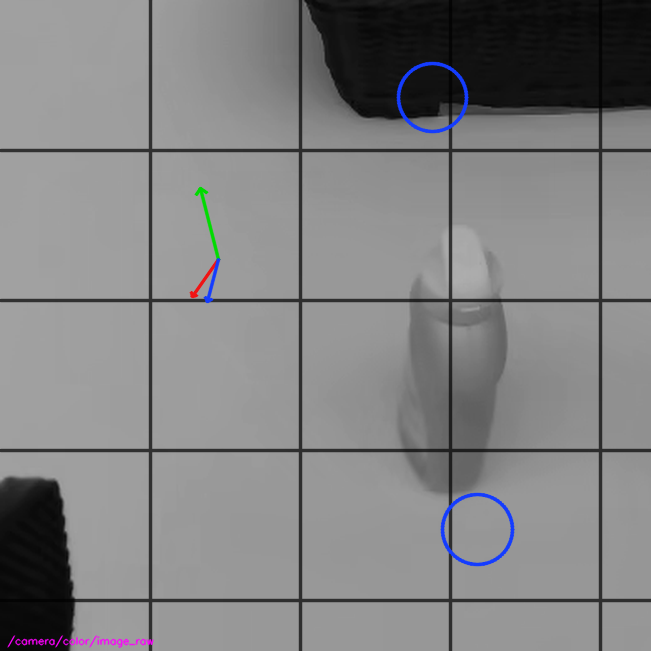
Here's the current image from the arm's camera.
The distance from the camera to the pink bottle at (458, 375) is 34.2 centimetres.
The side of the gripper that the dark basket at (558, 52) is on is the right.
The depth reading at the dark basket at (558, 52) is 49.7 centimetres.
